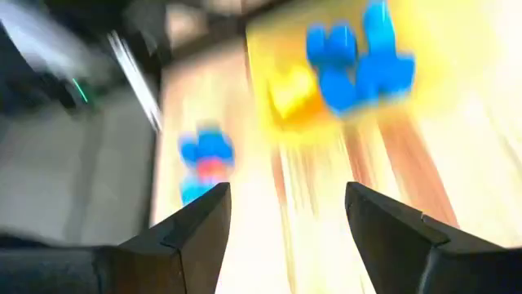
Prompt: teleop check: sideways distance from claw to the blue block at 385,74, in mm?
Response: right by 128 millimetres

Prompt: Estimate how much forward motion is left before the fingertips draw level with the blue block at 385,74. (in mm)
Response: approximately 222 millimetres

Prompt: Robot, how far up or down in your own frame do you need to shift to line up with the blue block at 385,74, in mm?
Response: up by 28 millimetres

